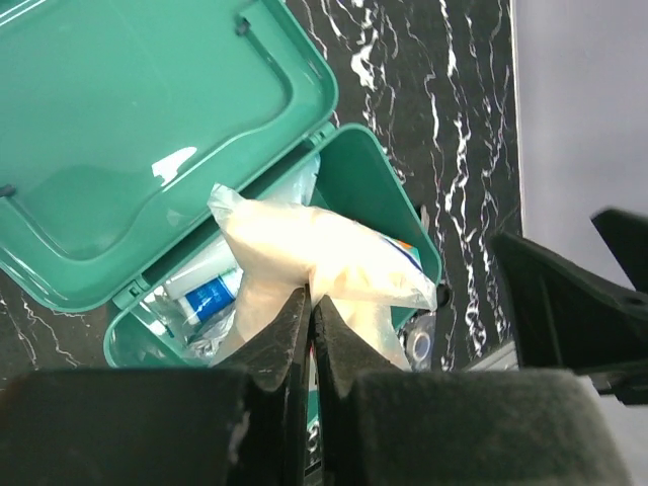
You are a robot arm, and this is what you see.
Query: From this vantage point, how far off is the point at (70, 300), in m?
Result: It's roughly 0.211 m from the lens.
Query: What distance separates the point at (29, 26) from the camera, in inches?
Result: It's 8.3 in away.
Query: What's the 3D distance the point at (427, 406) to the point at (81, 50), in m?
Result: I get 0.268 m.
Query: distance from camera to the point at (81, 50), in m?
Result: It's about 0.222 m away.
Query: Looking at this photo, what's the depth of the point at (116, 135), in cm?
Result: Roughly 23.0 cm.
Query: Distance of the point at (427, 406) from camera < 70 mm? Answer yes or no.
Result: Yes
